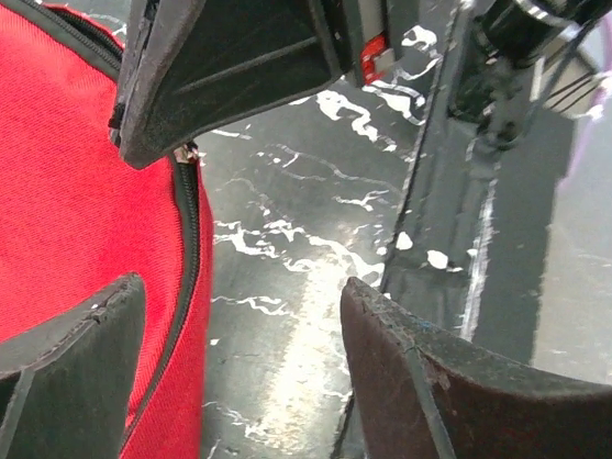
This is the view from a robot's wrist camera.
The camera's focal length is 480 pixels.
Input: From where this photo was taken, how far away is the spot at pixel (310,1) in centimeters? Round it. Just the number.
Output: 13
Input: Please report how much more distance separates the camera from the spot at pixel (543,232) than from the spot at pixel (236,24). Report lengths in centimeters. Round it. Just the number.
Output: 28
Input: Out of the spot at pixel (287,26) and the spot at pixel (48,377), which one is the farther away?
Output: spot at pixel (287,26)
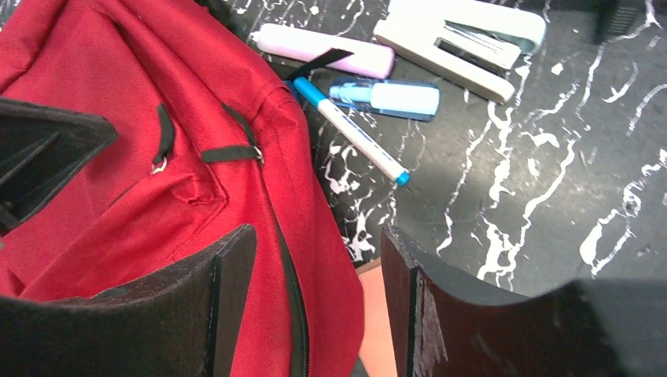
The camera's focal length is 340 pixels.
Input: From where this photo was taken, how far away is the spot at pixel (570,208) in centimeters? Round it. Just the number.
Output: 23
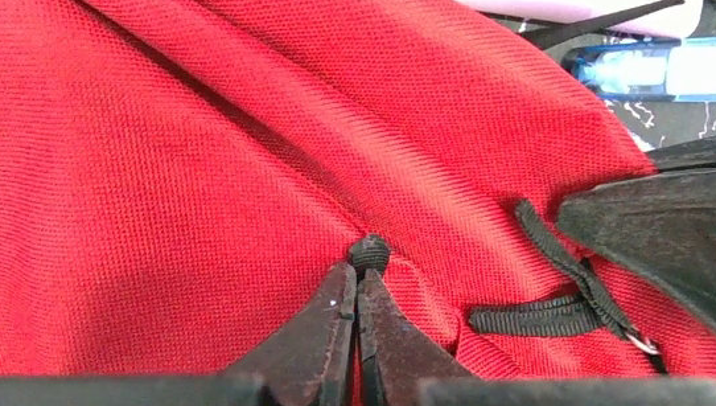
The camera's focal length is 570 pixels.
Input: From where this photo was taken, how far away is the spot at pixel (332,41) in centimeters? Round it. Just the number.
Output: 14
